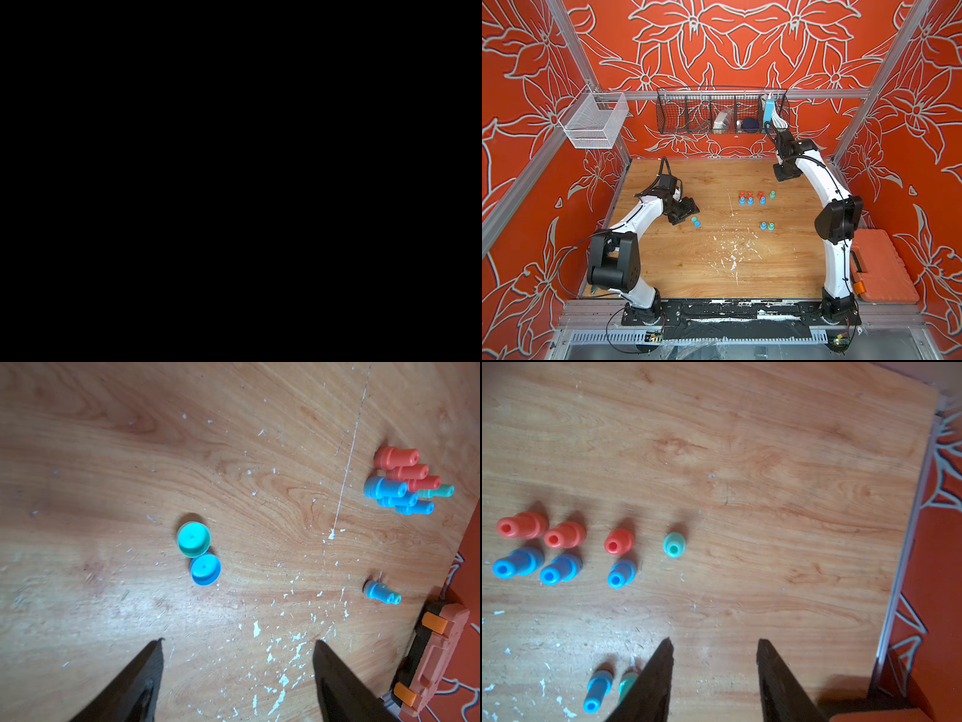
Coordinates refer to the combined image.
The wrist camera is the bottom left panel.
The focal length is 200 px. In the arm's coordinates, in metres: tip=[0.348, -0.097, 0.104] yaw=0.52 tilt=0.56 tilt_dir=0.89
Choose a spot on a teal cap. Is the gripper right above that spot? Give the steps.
Teal cap: pixel (193, 538)
Spot straight below the gripper: (183, 576)
Gap right in the picture ≈ 0.010 m
Gap up in the picture ≈ 0.029 m
Picture right, in the arm's axes = (cos(yaw), sin(yaw)) = (cos(0.52), sin(0.52)) = (0.868, 0.497)
Picture up, in the arm's axes = (-sin(yaw), cos(yaw)) = (-0.497, 0.868)
Move = gap right * picture right + gap up * picture up = 0.010 * (0.868, 0.497) + 0.029 * (-0.497, 0.868) = (-0.006, 0.030) m
New position = tip + move = (0.348, -0.097) + (-0.006, 0.030) = (0.342, -0.067) m
Length of the move = sqrt((-0.006)^2 + 0.030^2) = 0.031 m
Lined up (within 0.02 m)? 0.031 >= 0.02, so no
